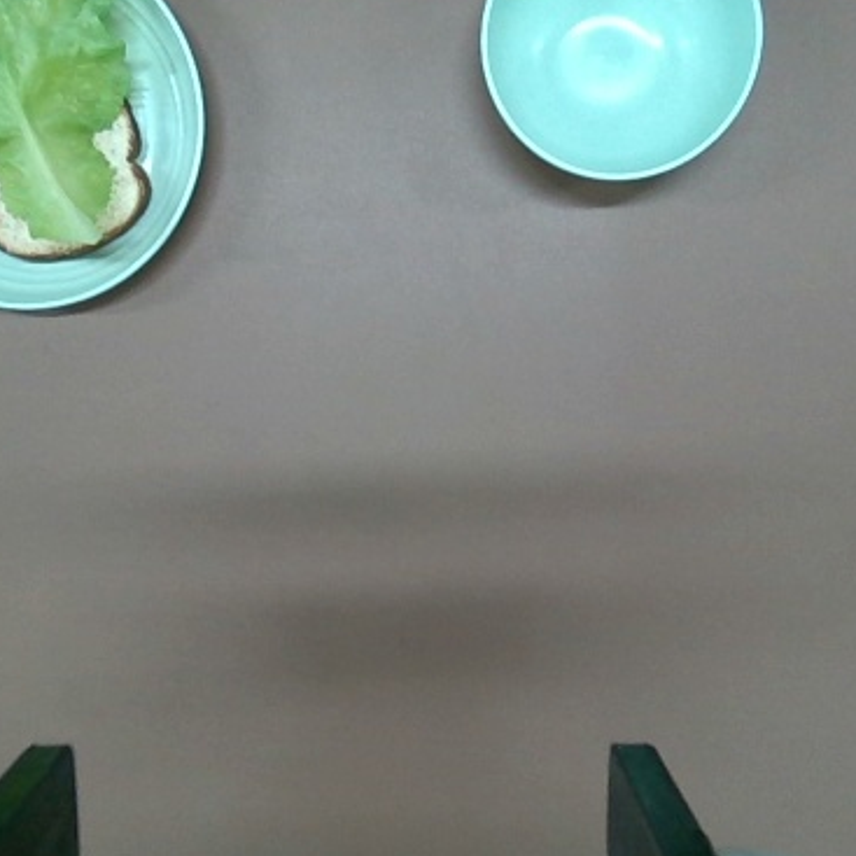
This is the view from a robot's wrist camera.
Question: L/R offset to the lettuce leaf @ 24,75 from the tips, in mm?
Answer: It's 184 mm to the left.

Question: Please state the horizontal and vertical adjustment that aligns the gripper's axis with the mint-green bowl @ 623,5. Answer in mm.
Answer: Go 125 mm to the right and 251 mm up.

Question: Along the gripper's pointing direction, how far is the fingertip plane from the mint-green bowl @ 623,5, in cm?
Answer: Close to 32.5 cm.

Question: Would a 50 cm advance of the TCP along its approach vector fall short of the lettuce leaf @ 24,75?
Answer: No

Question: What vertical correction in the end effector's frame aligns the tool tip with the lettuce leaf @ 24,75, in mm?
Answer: The gripper's vertical error to the lettuce leaf @ 24,75, expressed in its own frame, is 214 mm up.

